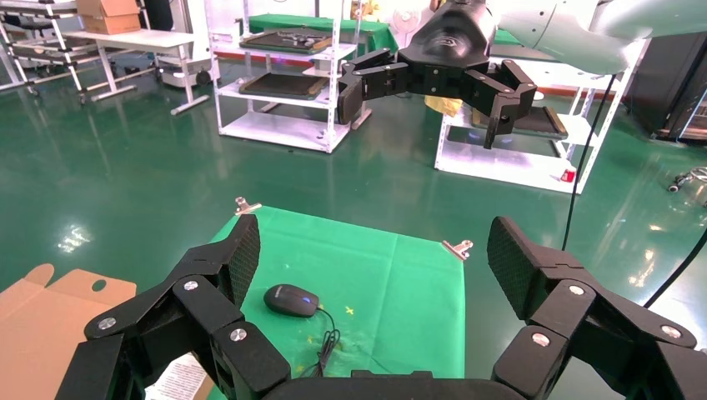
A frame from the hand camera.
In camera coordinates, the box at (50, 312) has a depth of 66 cm.
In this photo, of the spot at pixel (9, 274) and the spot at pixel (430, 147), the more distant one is the spot at pixel (430, 147).
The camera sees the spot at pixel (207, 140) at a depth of 302 cm.
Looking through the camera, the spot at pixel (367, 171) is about 272 cm away.
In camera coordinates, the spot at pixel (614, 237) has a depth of 219 cm.
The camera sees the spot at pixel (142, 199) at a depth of 226 cm.
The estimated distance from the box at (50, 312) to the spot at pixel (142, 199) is 179 cm.
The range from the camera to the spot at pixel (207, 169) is 262 cm.
